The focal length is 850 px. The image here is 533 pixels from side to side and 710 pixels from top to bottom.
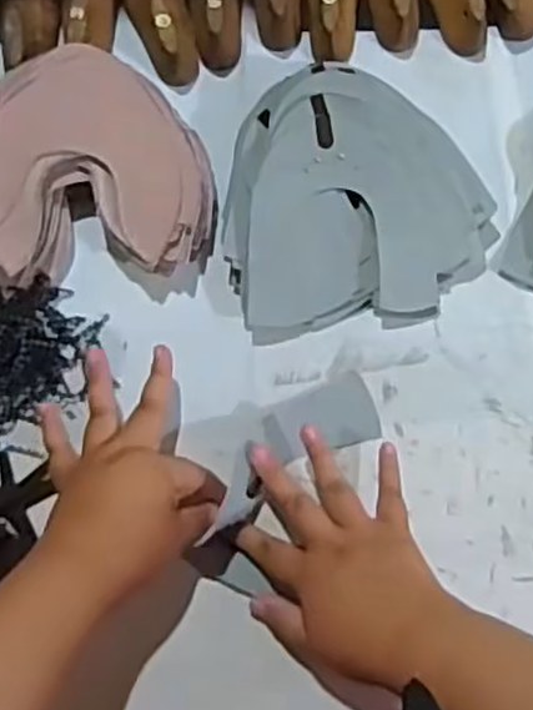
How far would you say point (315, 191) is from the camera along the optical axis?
666mm

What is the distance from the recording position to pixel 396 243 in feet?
2.183

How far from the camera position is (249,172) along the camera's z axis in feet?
2.203

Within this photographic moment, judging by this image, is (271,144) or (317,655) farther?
(271,144)

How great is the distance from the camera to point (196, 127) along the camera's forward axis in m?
0.733

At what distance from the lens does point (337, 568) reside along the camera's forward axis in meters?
0.571

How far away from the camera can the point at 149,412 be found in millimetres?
614

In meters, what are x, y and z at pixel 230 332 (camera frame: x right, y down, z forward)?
(-0.027, -0.021, 0.675)

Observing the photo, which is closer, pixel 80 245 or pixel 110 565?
pixel 110 565

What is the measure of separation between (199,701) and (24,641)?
0.169 meters

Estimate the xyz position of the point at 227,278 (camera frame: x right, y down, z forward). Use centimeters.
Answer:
(-3.0, -6.4, 68.4)

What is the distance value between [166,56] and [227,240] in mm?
182

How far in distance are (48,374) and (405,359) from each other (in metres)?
0.274

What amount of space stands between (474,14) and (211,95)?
24.7 cm

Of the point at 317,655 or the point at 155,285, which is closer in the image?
the point at 317,655

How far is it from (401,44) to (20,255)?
378mm

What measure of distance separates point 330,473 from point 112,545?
155mm

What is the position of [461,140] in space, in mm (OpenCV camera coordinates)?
(169, -187, 707)

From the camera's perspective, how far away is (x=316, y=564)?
58.1 centimetres

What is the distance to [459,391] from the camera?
0.662 meters

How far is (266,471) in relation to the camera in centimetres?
61.1
